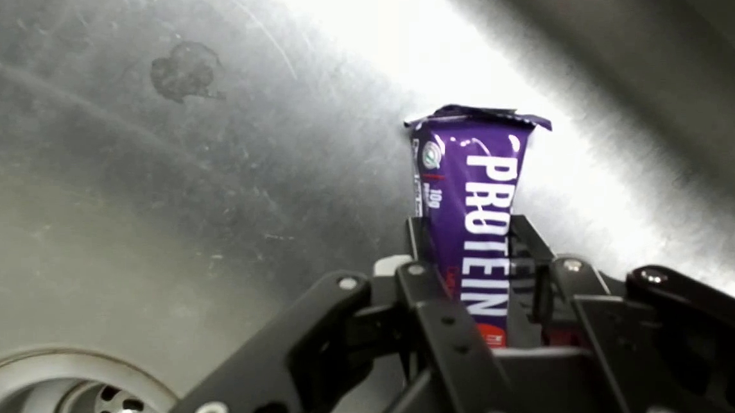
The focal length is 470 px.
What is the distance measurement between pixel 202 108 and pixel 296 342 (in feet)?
0.349

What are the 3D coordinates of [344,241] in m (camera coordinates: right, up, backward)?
(-0.009, -0.014, -0.182)

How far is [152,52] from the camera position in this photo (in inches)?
6.61

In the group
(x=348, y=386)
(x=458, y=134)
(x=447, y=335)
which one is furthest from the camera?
(x=458, y=134)

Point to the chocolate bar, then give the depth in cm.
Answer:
(470, 195), 15.5 cm

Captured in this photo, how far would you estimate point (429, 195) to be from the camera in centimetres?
15.7

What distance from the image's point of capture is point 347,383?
0.396 ft

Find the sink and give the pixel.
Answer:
(160, 227)

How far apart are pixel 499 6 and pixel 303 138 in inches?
3.37

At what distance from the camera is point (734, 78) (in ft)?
0.563

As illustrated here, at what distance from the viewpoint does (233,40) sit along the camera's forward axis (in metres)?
0.168

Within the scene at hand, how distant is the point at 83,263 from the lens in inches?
7.12

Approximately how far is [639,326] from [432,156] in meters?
0.080

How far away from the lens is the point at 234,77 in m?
0.170

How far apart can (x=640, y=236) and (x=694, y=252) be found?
0.024m

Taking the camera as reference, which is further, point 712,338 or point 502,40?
point 502,40

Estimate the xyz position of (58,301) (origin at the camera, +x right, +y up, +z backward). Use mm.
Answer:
(-118, -36, -183)

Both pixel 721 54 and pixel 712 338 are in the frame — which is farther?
pixel 721 54

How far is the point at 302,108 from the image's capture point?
173 mm
